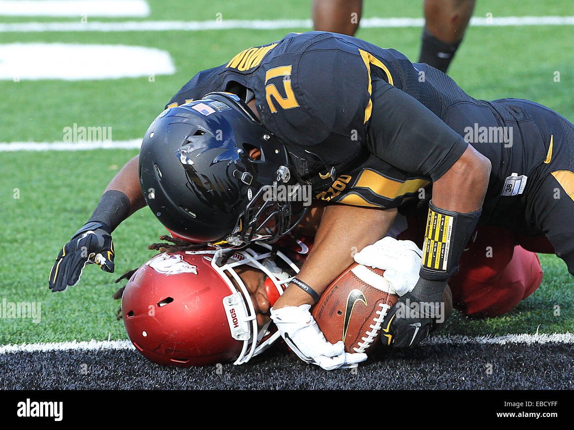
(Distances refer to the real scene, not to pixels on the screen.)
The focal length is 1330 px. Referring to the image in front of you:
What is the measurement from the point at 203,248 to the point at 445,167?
1.11 metres

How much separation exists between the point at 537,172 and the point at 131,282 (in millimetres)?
1529

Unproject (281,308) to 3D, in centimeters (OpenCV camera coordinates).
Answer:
(-2, 32, 452)

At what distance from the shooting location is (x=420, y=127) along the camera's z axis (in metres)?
4.17

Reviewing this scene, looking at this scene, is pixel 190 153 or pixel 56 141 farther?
pixel 56 141

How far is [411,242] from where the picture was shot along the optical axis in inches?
188

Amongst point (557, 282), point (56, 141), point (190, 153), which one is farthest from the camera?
point (56, 141)

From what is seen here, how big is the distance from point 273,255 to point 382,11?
1467 centimetres

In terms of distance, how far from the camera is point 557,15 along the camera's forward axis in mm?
18078

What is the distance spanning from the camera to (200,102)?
14.8 ft

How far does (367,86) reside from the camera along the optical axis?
4152 mm

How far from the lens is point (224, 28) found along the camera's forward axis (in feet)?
58.7

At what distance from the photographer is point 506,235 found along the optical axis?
5500mm

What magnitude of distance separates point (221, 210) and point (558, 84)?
9.14 meters

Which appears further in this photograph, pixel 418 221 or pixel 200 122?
pixel 418 221

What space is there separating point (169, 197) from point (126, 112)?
322 inches

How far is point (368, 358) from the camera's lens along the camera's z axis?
16.1 feet

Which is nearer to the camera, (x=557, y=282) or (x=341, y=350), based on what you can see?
(x=341, y=350)

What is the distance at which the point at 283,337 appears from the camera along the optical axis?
4621 millimetres

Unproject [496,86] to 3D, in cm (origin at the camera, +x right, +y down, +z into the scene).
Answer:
(204, -125, 1296)

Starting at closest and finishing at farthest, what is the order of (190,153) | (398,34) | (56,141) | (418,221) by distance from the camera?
1. (190,153)
2. (418,221)
3. (56,141)
4. (398,34)

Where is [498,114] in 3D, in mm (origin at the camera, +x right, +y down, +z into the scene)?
(792, -379, 4992)
